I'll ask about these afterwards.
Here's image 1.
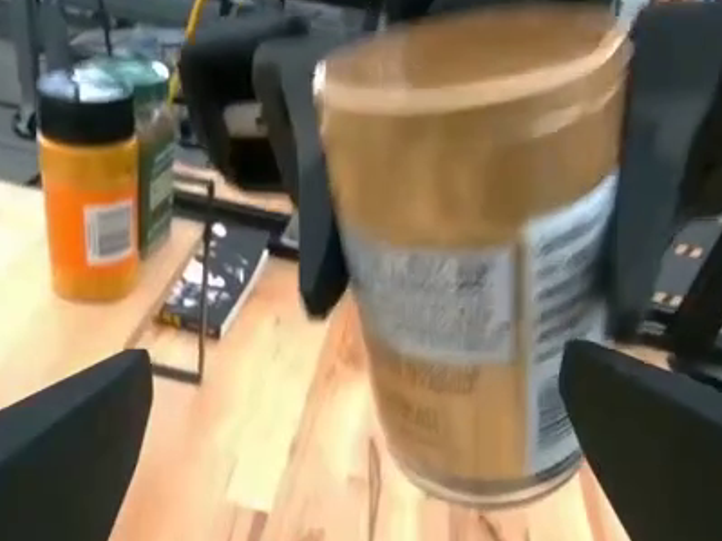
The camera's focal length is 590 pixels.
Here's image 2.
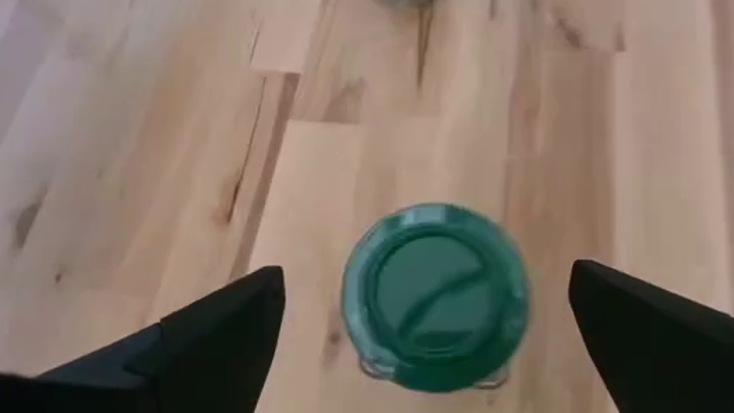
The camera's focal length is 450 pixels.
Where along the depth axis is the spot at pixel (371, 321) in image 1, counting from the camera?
Somewhere near 13.3 centimeters.

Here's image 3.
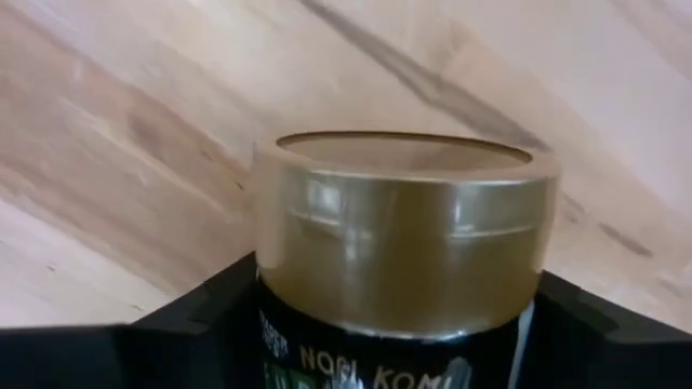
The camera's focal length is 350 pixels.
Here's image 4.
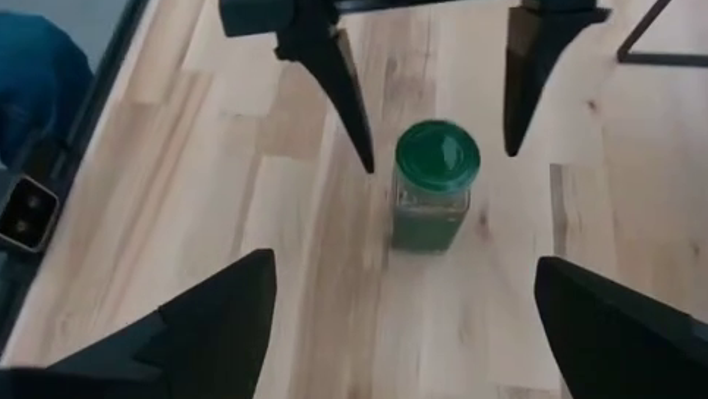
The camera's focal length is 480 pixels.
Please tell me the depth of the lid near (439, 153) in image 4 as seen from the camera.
Roughly 24.6 centimeters.

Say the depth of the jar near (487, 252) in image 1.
The depth is 11.2 centimeters.

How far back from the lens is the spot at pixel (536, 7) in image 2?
I'd estimate 25.7 centimeters.

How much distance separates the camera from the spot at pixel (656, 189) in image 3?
Somewhere near 12.1 centimeters.

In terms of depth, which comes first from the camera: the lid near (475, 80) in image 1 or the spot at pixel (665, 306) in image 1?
Pretty sure it's the lid near (475, 80) in image 1.

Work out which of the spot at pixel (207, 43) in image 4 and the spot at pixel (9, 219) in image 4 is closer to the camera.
The spot at pixel (9, 219) in image 4 is closer.

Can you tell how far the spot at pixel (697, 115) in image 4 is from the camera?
Approximately 37.9 centimeters.

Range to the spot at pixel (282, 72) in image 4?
I'd estimate 40.7 centimeters.

